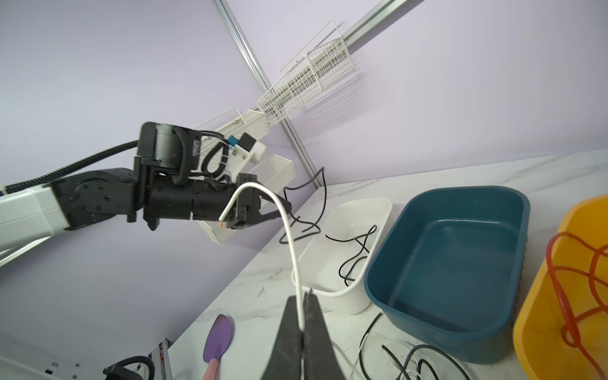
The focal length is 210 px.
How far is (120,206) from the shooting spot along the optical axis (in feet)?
0.831

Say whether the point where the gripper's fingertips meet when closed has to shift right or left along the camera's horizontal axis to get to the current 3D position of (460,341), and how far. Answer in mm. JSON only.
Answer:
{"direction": "right", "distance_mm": 155}

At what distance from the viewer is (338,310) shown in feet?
1.197

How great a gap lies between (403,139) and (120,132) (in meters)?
0.791

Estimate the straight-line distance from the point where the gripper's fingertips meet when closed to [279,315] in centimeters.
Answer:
41.3

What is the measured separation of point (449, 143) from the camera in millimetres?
539

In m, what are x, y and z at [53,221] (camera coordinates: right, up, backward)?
(-0.276, -0.040, -0.237)

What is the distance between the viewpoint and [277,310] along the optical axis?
463mm

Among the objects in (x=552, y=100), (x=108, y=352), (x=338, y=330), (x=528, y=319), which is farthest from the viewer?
(x=108, y=352)

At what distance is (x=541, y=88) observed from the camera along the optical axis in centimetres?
38.9

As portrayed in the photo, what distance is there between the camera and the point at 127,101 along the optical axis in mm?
597

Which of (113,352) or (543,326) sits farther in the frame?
(113,352)

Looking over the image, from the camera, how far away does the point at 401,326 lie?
278mm

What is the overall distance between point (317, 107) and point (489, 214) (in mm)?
563

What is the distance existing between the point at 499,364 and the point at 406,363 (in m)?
0.091

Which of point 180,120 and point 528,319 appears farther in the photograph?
point 180,120

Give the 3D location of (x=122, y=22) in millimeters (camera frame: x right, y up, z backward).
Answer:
(-505, 430, -603)

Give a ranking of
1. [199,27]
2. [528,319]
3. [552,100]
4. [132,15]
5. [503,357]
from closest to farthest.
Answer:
[528,319]
[503,357]
[552,100]
[132,15]
[199,27]

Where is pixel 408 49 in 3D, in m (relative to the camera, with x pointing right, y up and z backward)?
(0.249, 0.288, -0.488)

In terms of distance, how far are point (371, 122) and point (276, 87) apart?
393 millimetres

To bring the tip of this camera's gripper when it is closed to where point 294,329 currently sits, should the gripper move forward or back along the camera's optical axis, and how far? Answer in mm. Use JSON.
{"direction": "back", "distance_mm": 22}

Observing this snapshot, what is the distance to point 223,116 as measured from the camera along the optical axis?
2.455 ft

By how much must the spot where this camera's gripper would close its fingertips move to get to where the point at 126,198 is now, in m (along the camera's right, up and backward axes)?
(-0.206, 0.034, -0.160)

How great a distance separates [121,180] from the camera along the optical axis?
260 millimetres

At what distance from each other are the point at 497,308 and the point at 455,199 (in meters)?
0.173

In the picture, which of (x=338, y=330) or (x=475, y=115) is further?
(x=475, y=115)

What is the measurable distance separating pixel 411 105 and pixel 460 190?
27.0 centimetres
